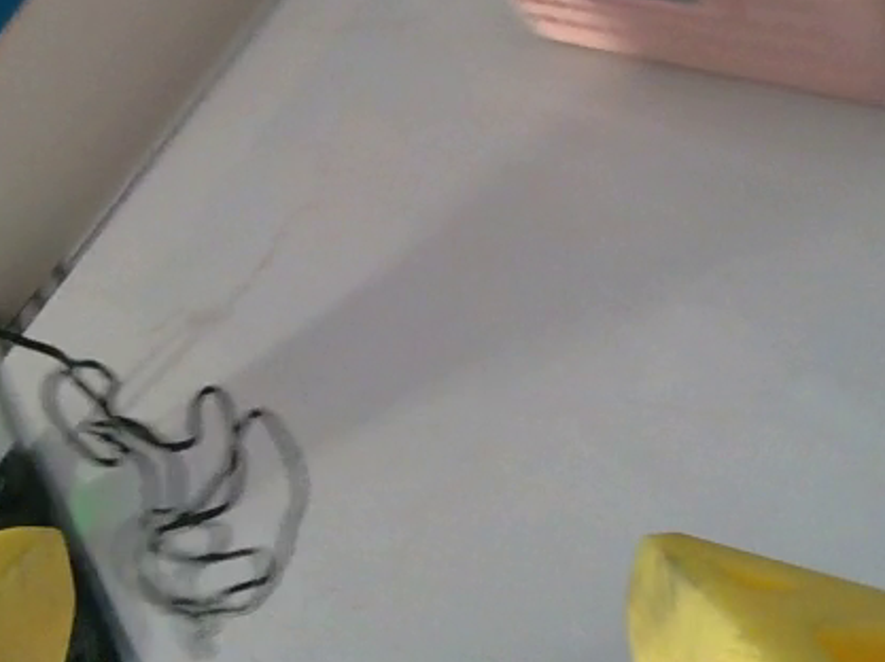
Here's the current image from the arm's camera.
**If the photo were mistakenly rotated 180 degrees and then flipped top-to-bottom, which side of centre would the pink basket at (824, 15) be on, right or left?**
left

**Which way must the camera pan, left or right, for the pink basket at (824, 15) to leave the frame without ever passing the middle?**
left

